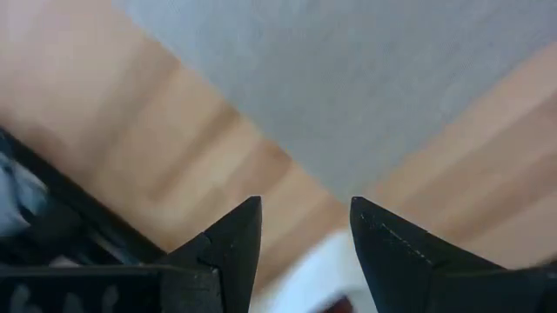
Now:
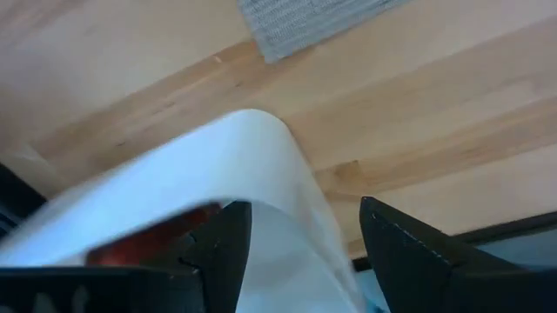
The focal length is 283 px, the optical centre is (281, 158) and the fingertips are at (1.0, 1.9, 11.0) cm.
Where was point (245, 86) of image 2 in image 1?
[335, 217]
